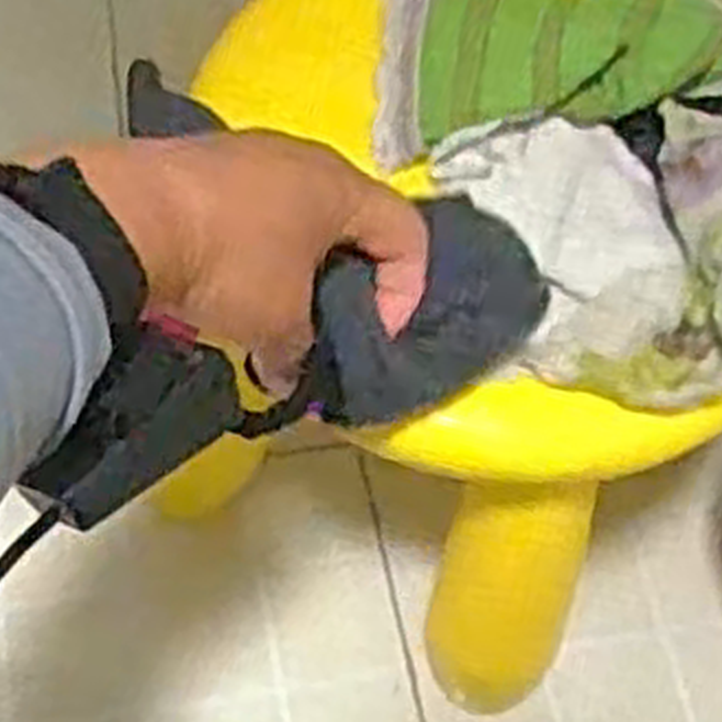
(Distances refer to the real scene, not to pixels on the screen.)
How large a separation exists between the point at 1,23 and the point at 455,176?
343 millimetres

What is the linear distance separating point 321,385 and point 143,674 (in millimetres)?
310

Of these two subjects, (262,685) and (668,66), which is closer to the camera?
(668,66)

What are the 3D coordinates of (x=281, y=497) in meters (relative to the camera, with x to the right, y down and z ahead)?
(-0.046, 0.079, 0.810)

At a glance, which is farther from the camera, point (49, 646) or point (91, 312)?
point (49, 646)

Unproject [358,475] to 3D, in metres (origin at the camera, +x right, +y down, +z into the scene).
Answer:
(-0.001, 0.069, 0.841)

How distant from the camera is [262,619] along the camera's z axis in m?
0.785

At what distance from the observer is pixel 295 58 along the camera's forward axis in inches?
24.82

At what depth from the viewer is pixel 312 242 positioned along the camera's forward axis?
1.574ft

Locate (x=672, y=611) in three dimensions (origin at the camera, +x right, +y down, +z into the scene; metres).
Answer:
(0.183, 0.148, 0.824)

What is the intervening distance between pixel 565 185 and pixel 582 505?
0.144 m

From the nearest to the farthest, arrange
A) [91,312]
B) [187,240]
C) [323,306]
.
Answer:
[91,312] < [187,240] < [323,306]

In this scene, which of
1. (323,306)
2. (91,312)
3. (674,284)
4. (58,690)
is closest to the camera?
(91,312)

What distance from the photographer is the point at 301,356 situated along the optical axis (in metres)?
0.513

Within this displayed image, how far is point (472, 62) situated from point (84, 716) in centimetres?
39.9

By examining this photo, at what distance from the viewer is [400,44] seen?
0.630 meters

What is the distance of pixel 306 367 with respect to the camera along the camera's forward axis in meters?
0.516

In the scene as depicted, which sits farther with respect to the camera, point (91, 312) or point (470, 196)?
point (470, 196)

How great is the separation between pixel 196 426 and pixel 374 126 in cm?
23.0

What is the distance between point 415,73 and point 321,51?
0.044 m

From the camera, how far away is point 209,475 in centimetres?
79.9

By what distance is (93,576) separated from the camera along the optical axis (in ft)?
2.562

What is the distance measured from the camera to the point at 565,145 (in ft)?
2.013
